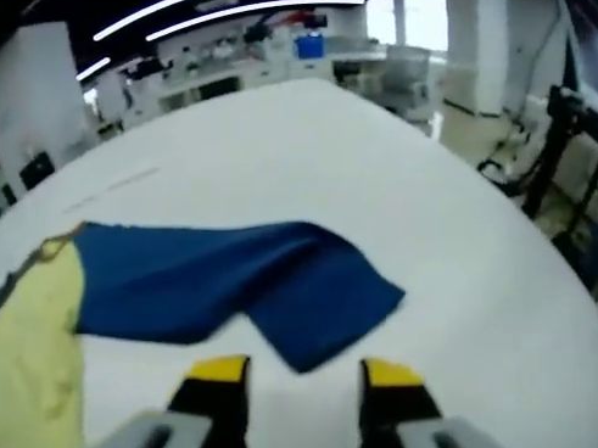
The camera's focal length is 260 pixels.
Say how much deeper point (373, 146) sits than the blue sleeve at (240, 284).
About 161 mm.
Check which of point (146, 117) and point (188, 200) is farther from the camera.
Point (146, 117), by depth.
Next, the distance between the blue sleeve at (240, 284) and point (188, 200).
The distance is about 168 mm.
